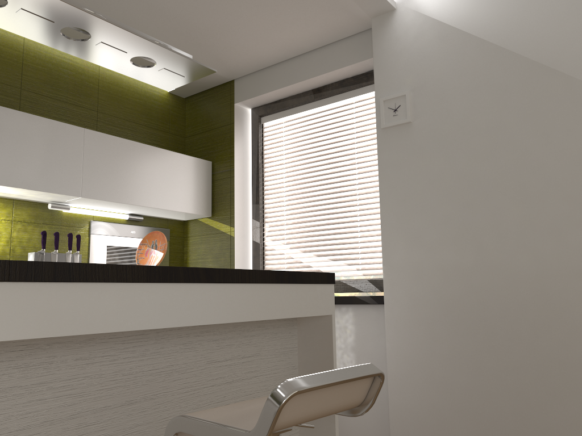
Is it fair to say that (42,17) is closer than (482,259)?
Yes

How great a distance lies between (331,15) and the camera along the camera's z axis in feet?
9.80

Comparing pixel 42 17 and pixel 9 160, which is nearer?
pixel 42 17

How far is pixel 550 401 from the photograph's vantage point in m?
2.24

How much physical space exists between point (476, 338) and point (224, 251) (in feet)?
6.32

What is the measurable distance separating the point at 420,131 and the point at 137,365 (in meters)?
1.88

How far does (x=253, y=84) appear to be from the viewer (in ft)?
12.3

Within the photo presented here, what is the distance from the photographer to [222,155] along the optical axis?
3861mm

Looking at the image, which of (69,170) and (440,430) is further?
(69,170)

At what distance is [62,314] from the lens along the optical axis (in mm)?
1336

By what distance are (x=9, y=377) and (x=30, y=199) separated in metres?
1.90

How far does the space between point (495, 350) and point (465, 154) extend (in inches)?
38.7

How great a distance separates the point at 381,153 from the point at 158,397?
1.79 metres

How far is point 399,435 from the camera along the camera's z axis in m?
2.65

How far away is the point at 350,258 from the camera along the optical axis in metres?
3.30

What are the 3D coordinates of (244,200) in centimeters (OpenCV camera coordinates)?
(-36, -14, 382)

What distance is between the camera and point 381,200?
286 centimetres

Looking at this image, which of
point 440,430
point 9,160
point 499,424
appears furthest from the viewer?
point 9,160

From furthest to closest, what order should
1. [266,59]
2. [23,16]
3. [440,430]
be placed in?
[266,59], [440,430], [23,16]

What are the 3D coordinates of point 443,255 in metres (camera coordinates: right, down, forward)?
(0.79, 0.20, 2.61)

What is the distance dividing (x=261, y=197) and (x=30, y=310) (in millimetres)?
2597

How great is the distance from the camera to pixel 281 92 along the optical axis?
144 inches

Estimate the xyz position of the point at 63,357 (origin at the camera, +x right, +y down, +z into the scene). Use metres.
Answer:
(-0.69, 0.42, 1.53)
